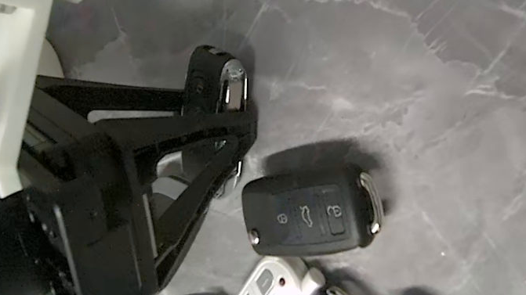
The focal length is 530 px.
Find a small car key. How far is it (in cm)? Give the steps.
Pixel: (306, 211)
Endpoints: (307, 171), (319, 254)
Size in the image = √((319 − 307)² + (254 − 171)²) = 84 px
Physical size ≈ 3.2 cm
Distance = focal length × physical size / size in the image = 530 × 3.2 / 84 = 20.2 cm
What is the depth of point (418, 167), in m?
0.199
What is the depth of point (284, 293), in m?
0.236
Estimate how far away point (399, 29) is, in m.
0.199
